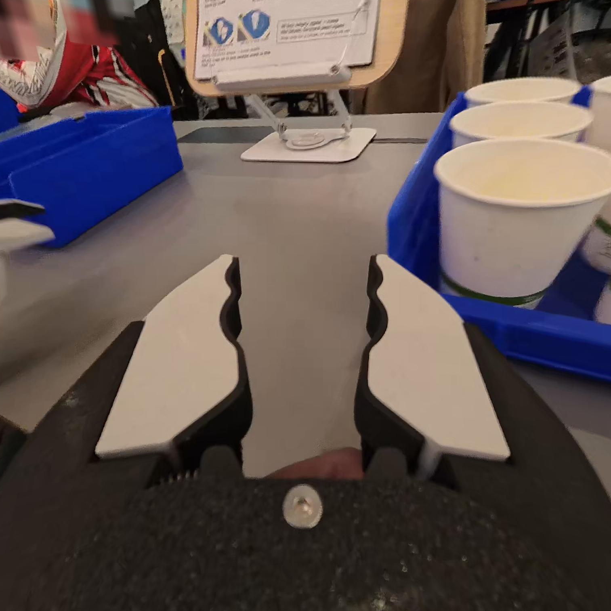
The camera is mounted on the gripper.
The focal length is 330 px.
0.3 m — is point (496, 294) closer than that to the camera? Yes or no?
yes
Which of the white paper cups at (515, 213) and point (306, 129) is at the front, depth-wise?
the white paper cups at (515, 213)
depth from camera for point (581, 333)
0.168 m
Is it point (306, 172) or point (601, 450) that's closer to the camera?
point (601, 450)
